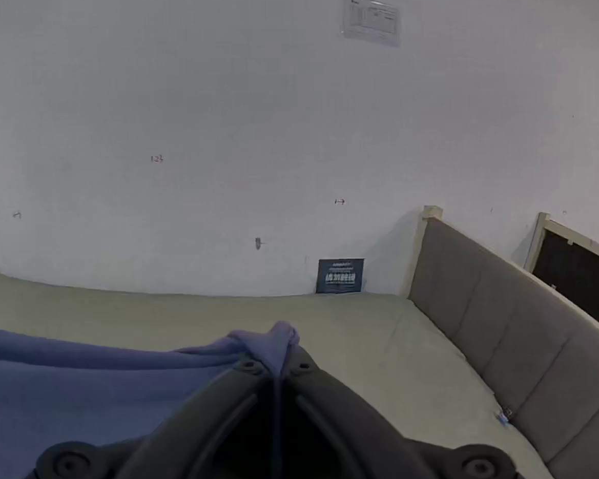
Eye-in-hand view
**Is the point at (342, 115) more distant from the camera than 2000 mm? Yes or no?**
no

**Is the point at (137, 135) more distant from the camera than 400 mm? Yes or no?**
yes

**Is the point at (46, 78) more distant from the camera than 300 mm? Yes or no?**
yes

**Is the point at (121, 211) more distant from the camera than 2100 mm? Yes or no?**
no

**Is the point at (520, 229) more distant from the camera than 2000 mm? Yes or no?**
no

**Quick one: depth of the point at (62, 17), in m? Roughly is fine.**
0.57

